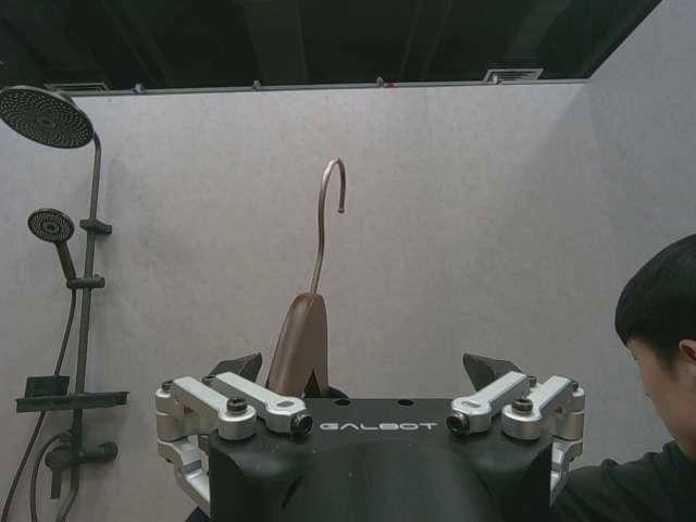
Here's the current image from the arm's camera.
The surface at (582, 326) has a depth from the camera of 1.47 m.
Comparing how far the surface at (61, 53) and the surface at (104, 437) are from the camera, the nearer is the surface at (104, 437).
Taking depth into account, the surface at (36, 297) and the surface at (82, 45) are 3.08 m apart.
The surface at (36, 297) sits 1.42 m from the camera.
Comparing the surface at (389, 365) with the surface at (197, 24), the object at greater depth is the surface at (197, 24).
